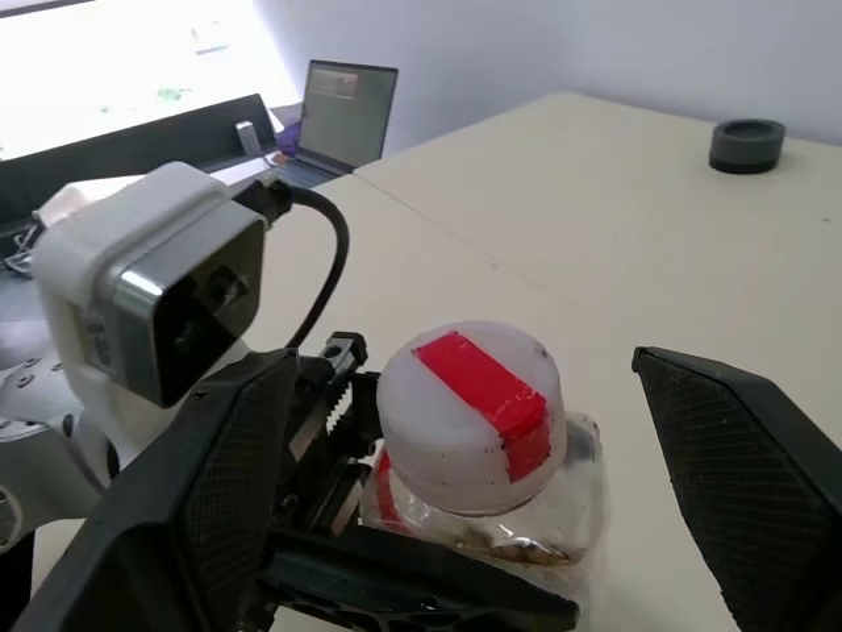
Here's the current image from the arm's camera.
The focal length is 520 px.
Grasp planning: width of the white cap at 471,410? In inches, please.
1.3

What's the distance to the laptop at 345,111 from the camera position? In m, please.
0.949

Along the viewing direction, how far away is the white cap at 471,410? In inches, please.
3.6

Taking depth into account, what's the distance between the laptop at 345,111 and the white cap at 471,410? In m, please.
0.954

